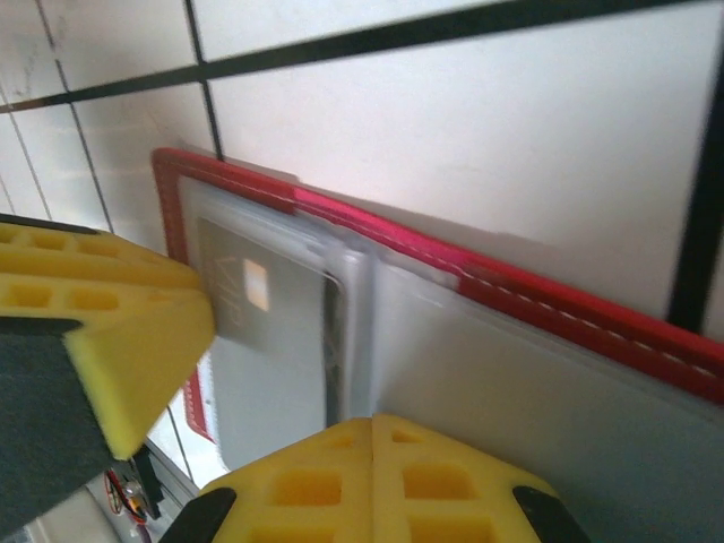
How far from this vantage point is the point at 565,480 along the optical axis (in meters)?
0.070

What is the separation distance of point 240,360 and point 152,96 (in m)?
0.078

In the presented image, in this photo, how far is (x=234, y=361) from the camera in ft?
0.422

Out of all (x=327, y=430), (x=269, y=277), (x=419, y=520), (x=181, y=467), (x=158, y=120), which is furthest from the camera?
(x=181, y=467)

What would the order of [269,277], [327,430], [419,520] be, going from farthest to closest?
1. [269,277]
2. [327,430]
3. [419,520]

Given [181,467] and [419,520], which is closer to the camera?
[419,520]

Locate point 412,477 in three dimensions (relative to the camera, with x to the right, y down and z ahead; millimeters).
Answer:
(8, 32, 71)

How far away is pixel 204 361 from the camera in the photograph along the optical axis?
145 mm

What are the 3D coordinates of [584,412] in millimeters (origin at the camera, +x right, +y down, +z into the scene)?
(32, 20, 65)

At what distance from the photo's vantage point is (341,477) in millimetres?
69

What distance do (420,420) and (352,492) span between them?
2.7 cm

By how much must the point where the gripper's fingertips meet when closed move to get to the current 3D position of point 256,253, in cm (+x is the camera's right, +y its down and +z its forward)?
(-2.7, -4.0, 1.1)

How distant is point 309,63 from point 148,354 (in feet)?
0.235

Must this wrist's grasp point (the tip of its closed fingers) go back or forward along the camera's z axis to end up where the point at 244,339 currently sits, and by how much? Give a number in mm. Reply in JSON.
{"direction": "forward", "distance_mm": 27}

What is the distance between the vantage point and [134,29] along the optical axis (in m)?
0.118

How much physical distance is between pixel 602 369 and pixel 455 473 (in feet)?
0.090

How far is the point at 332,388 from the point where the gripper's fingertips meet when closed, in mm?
14

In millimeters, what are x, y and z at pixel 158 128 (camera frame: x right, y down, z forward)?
(-58, -43, 128)

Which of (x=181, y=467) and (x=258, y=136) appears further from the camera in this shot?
(x=181, y=467)

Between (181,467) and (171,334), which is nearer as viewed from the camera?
(171,334)

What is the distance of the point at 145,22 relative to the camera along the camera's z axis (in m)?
0.113

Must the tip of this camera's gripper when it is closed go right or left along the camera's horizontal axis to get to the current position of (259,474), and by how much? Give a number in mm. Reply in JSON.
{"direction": "left", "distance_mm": 18}

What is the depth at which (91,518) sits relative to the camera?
2.000ft

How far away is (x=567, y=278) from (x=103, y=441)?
0.323 feet

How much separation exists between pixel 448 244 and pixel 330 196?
0.091 ft

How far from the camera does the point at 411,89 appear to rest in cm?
6.8

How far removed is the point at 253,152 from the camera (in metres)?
0.101
